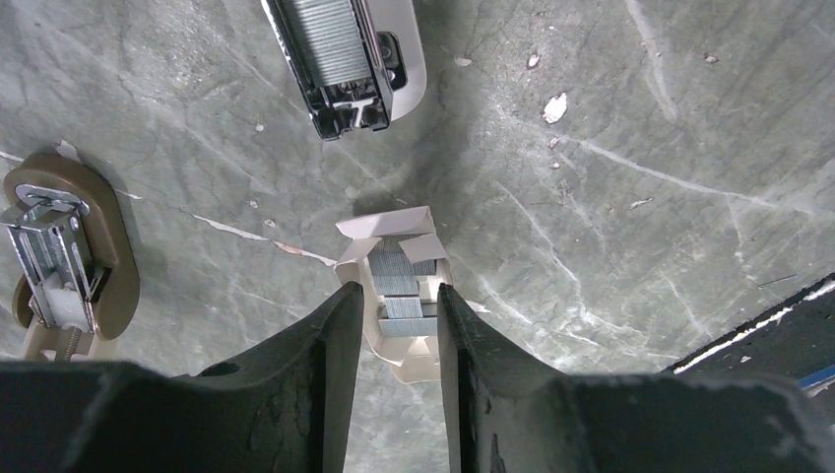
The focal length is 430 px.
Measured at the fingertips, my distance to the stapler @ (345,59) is 87 mm.
